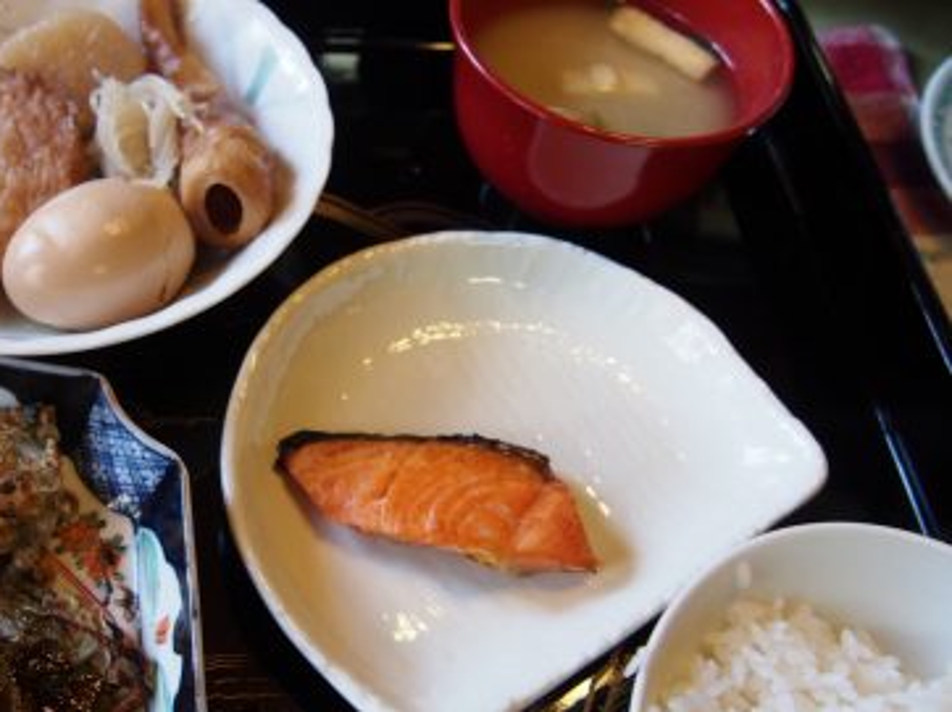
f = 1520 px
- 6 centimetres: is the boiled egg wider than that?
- No.
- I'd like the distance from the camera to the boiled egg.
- 41.9 centimetres.
